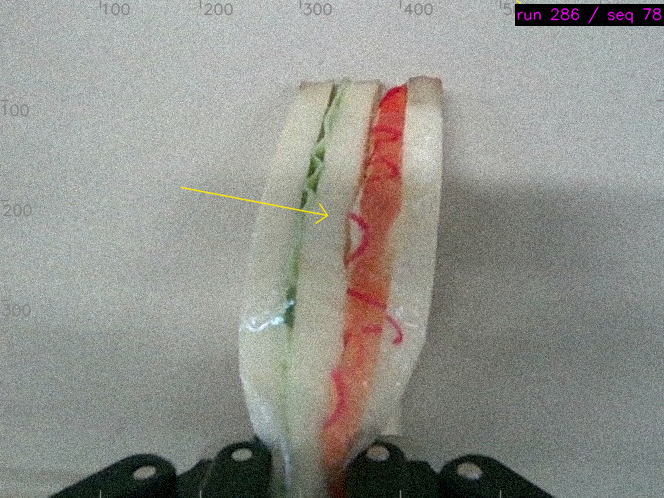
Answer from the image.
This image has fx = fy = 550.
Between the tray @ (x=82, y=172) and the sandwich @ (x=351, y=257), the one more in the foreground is the sandwich.
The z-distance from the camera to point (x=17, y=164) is 20.5 centimetres.
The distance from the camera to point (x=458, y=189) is 19.3 centimetres.
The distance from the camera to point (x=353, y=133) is 16.3 centimetres.
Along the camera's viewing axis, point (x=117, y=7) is 18.6 centimetres out.
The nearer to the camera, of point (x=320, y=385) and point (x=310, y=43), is point (x=320, y=385).
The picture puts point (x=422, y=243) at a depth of 14.1 centimetres.
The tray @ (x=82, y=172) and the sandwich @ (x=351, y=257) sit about 12.0 centimetres from each other.
